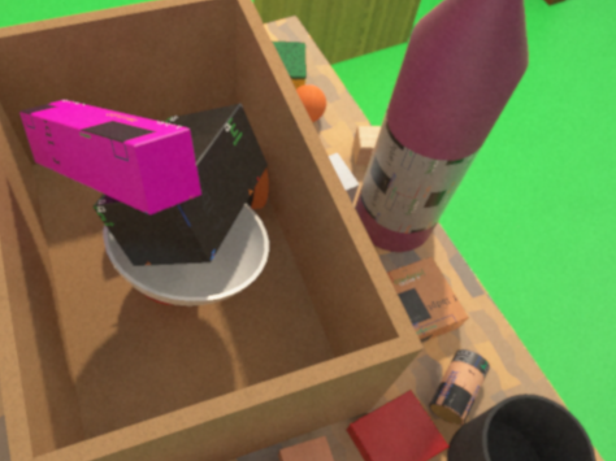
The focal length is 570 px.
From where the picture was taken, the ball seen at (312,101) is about 65.8 centimeters away.
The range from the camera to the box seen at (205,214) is 40.2 centimeters.
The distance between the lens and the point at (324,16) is 164.5 centimeters.
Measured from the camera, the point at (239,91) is 62.3 centimeters away.
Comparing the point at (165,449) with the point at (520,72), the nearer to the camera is the point at (165,449).
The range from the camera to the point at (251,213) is 49.9 centimeters.
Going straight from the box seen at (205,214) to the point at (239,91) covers 26.2 centimeters.
